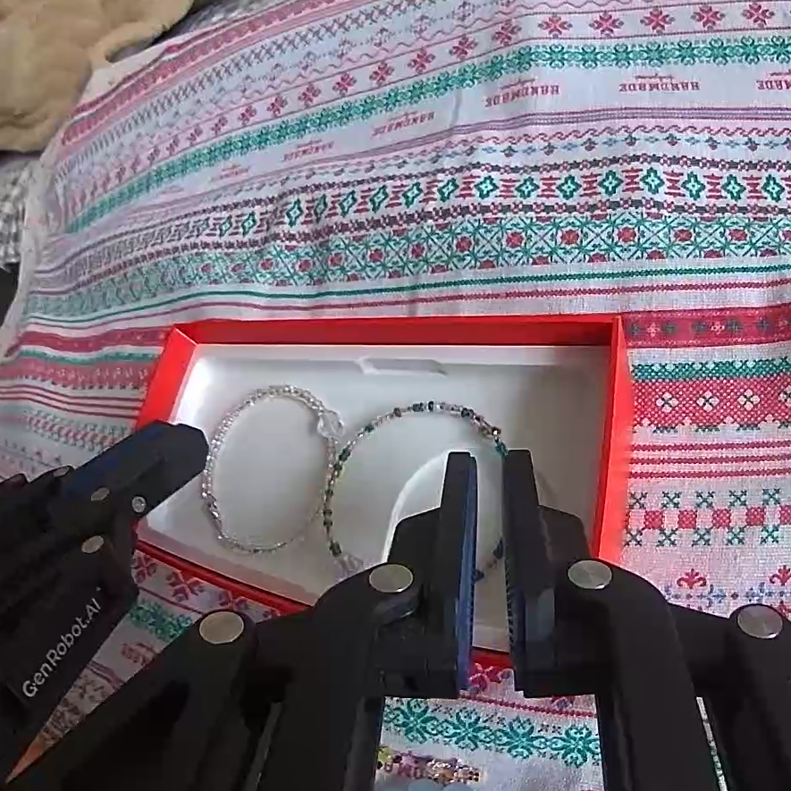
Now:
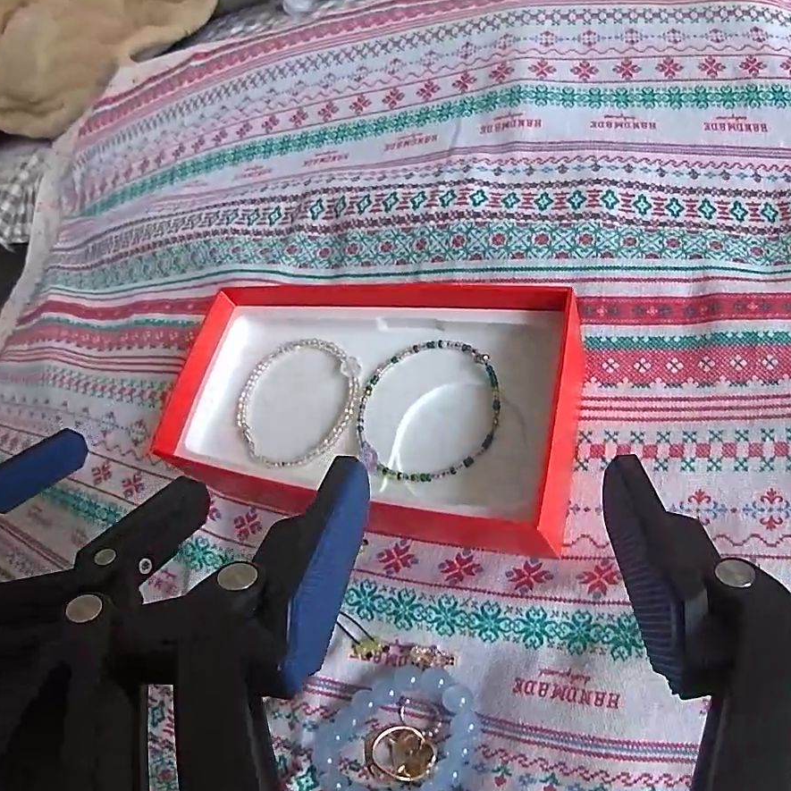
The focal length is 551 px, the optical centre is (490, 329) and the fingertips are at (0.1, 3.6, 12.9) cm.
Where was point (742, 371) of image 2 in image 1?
out of view
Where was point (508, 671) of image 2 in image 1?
[544, 790]
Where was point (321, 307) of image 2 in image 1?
[293, 345]
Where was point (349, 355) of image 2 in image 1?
[328, 408]
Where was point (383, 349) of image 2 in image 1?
[369, 401]
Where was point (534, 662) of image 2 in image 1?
[576, 783]
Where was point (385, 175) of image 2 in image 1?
[374, 165]
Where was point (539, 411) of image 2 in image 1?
[576, 470]
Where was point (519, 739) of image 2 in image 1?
out of view
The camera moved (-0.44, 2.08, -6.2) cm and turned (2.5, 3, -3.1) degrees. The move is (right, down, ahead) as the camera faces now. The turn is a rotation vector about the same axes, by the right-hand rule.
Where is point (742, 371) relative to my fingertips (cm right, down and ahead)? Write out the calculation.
Match in image 1: out of view, so can't triangulate
Depth: about 23.1 cm
Right of the camera: about 11.4 cm
Down from the camera: about 1.9 cm
From the fingertips = (right, down, depth) - fingertips = (11.4, 1.9, 23.1) - (0.1, 3.6, 12.9) = (11.3, -1.7, 10.2) cm
Is that point where the fingertips would close? no
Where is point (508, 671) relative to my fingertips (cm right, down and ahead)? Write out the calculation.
Match in image 1: (544, 790)
Lens distortion: too large to triangulate
Depth: about 18.5 cm
Right of the camera: about 0.7 cm
Down from the camera: about 13.4 cm
From the fingertips = (right, down, depth) - fingertips = (0.7, 13.4, 18.5) - (0.1, 3.6, 12.9) = (0.6, 9.8, 5.6) cm
Is that point where the fingertips would close? no
